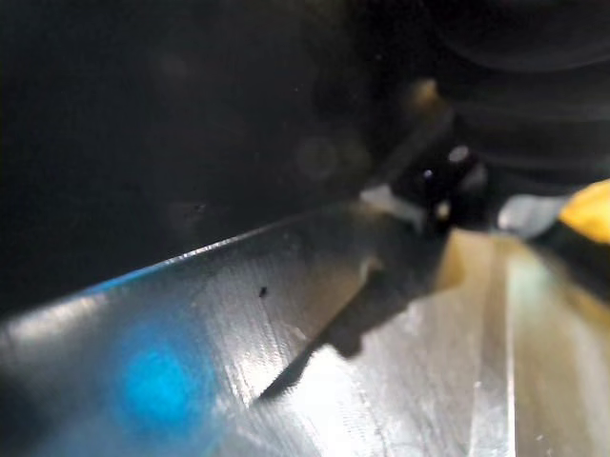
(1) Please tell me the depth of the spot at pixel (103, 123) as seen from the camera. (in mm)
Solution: I'd say 72 millimetres.
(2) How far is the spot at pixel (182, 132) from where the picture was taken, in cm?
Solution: The spot at pixel (182, 132) sits about 8.7 centimetres away.
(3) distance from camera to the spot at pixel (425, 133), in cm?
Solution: That's 8.7 centimetres.
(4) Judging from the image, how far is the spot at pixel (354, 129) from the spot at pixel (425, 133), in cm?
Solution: Somewhere around 3.0 centimetres.
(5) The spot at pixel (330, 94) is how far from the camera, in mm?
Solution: Looks like 59 millimetres.
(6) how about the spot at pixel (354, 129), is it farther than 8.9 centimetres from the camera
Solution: no
